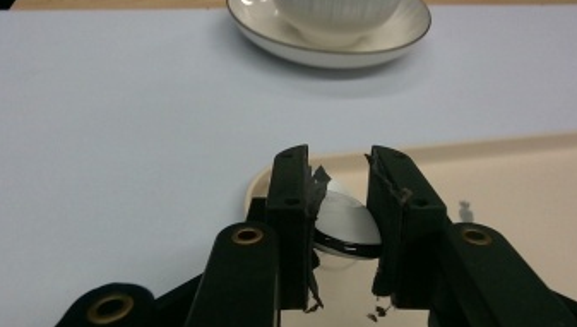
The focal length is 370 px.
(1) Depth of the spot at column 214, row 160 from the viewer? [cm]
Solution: 23 cm.
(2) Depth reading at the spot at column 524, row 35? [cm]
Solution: 38 cm.
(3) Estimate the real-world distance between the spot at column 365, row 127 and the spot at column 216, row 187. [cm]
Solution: 11 cm.
